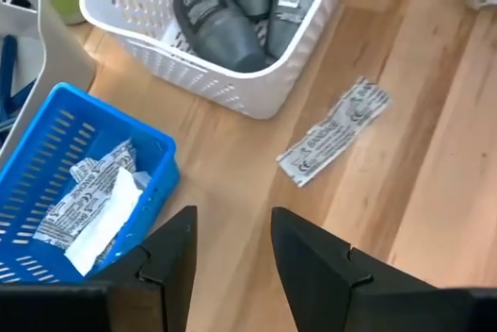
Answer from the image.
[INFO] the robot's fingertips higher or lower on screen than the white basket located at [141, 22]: lower
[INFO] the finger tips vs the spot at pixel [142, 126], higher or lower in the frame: lower
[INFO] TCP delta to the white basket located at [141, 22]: 6.5 centimetres left, 8.6 centimetres up, 18.2 centimetres forward
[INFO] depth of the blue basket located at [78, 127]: 25.5 centimetres
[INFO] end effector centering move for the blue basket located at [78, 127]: 11.9 centimetres left, 0.3 centimetres up
